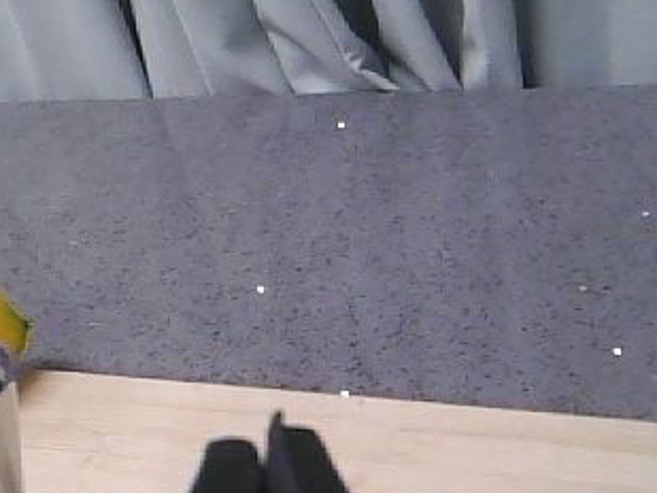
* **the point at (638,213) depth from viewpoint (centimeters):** 54.9
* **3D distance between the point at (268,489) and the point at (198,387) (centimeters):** 37.3
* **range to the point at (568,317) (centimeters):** 48.9
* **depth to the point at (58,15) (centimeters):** 78.4
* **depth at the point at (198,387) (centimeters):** 46.6
